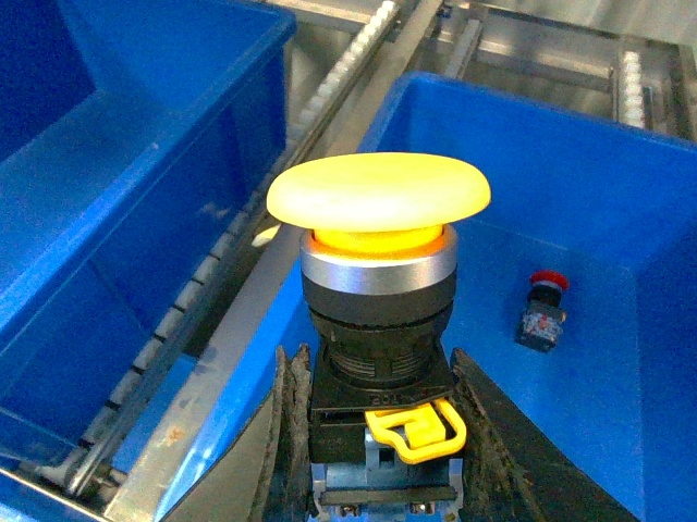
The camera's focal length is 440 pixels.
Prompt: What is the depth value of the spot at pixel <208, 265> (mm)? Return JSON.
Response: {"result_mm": 477}

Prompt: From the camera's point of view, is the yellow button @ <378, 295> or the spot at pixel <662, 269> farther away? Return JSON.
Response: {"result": "spot at pixel <662, 269>"}

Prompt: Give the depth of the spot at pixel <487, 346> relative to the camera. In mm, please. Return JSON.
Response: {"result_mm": 442}

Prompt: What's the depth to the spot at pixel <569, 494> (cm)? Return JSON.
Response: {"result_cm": 6.2}

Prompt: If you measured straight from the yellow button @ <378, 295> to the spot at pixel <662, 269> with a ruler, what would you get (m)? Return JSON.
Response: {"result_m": 0.522}

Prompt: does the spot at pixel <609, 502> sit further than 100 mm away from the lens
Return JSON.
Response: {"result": false}

